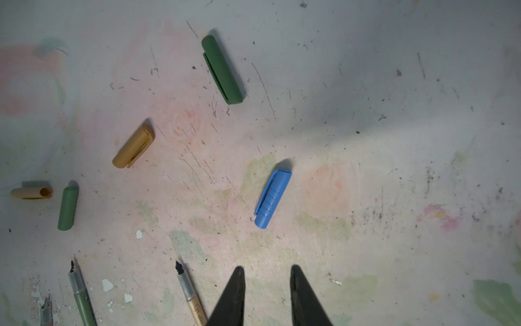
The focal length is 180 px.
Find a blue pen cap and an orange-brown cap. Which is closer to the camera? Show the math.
Blue pen cap: pixel (273, 199), depth ≈ 16.8 cm
Orange-brown cap: pixel (133, 146), depth ≈ 19.2 cm
Comparison: 16.8 < 19.2
Closer: blue pen cap
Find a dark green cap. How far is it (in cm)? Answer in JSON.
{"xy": [223, 70], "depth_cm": 15.9}
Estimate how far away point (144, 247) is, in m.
0.225
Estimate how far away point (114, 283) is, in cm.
24.7
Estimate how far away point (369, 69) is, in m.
0.145
